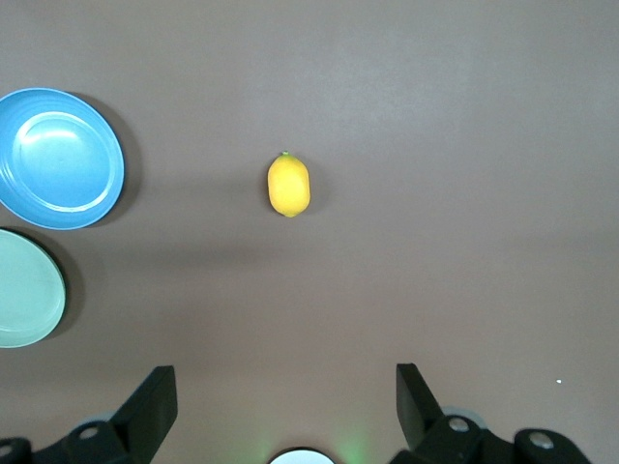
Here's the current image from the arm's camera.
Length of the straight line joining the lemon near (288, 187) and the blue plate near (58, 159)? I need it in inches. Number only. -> 13.4
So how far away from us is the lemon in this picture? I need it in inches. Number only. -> 20.2
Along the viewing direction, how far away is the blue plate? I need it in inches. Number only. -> 21.2
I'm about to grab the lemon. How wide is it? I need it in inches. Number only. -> 2.3
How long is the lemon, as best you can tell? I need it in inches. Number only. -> 3.6
